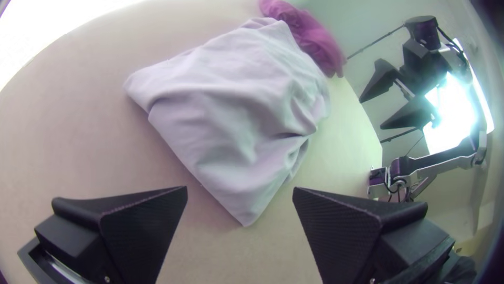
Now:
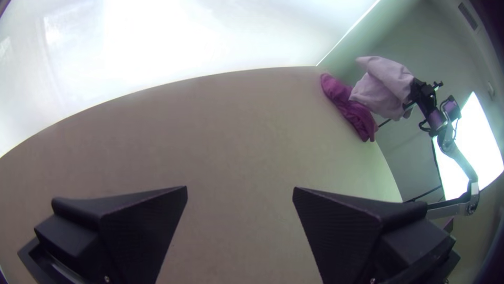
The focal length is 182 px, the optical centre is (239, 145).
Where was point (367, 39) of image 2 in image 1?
out of view
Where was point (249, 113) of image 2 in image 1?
[115, 66]
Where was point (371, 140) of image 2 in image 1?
[339, 75]
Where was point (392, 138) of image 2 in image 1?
[359, 74]
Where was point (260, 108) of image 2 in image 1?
[138, 51]
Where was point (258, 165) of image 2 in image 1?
[126, 156]
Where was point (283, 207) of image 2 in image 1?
[184, 221]
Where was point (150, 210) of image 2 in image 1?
on the gripper
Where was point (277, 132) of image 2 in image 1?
hidden
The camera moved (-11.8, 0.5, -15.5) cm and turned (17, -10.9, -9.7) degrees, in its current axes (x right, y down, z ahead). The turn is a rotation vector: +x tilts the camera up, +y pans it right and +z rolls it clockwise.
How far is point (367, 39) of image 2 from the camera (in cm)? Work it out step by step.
Match in image 1: out of view, so can't triangulate
Depth ≈ 96.2 cm
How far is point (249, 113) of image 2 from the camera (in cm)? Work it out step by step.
Match in image 1: (115, 66)
Lens distortion: too large to triangulate
Depth ≈ 36.4 cm
